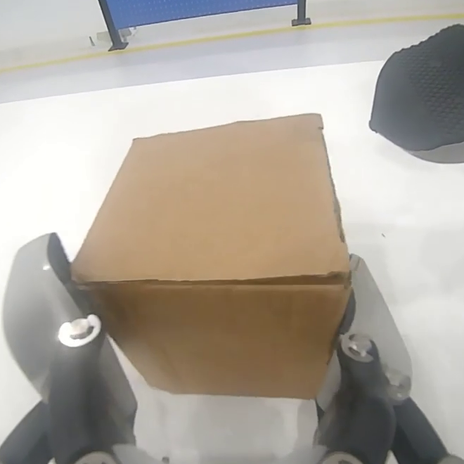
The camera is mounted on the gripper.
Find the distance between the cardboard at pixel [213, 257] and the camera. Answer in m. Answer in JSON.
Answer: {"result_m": 0.094}
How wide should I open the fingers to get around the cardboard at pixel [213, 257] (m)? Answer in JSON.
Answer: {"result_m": 0.076}
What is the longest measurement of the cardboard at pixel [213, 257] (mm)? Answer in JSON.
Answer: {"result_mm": 109}
